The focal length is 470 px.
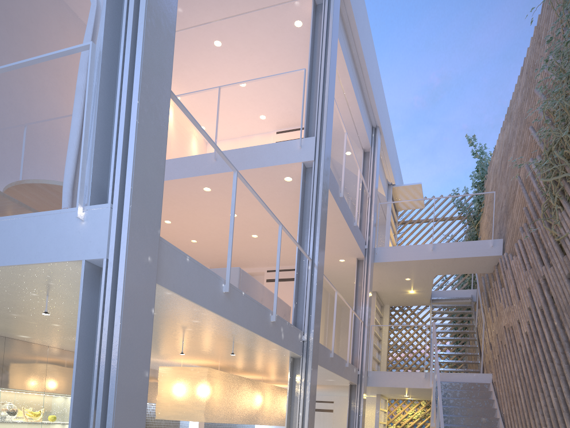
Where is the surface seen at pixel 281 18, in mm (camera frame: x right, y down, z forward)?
(-26, -1321, 4257)

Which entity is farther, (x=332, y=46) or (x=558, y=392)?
(x=332, y=46)

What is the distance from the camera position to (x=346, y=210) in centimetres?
444

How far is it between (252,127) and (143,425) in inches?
171

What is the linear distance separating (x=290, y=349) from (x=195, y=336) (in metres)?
0.61

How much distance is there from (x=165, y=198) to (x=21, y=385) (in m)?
1.88

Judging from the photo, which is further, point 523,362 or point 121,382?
point 523,362

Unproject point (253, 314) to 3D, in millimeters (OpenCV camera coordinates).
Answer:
(-159, 472, 2366)

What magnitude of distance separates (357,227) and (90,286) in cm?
362

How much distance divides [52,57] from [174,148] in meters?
3.32

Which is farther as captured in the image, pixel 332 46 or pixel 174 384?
pixel 332 46

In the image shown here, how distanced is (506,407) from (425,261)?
1.86 meters

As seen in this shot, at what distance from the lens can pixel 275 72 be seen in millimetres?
4749

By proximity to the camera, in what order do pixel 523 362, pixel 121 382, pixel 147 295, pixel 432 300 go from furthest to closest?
1. pixel 432 300
2. pixel 523 362
3. pixel 147 295
4. pixel 121 382

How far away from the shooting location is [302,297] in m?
3.26

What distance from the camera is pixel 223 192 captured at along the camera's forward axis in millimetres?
4055

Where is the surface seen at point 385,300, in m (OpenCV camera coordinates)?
(1.38, 1.12, 6.57)

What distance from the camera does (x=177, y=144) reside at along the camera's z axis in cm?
516

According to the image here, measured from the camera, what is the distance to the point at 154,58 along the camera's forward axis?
1723 millimetres

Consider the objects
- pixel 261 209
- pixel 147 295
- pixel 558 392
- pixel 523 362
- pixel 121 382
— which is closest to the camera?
pixel 121 382

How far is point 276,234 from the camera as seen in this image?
15.6ft

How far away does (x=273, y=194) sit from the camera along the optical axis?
4.03 meters

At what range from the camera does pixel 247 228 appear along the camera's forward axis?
4.67 metres
